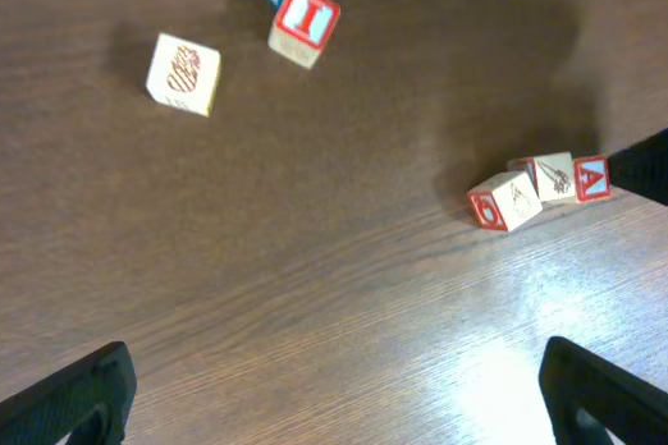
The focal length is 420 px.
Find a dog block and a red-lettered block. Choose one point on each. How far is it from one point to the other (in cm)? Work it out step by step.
Dog block: at (306, 18), depth ≈ 23.2 cm
Red-lettered block: at (593, 184), depth ≈ 28.7 cm
Gap in the image plane ≈ 21.4 cm
Depth gap = 28.7 - 23.2 = 5.5 cm
Total distance = √(gap in the image plane² + depth gap²) = √(21.4² + 5.5²) = 22.1 cm
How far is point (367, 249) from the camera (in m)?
0.275
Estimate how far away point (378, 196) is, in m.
0.277
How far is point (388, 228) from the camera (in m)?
0.279
